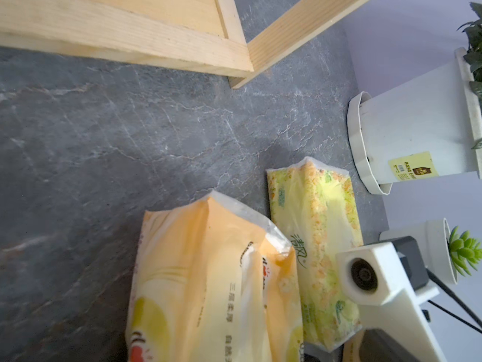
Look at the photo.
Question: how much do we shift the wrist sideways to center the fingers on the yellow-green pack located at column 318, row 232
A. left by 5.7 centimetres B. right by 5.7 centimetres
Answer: B

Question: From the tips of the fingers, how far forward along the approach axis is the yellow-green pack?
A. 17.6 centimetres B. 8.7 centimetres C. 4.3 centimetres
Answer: B

